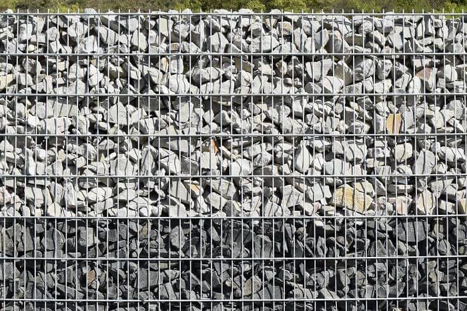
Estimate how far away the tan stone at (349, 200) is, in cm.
426.6
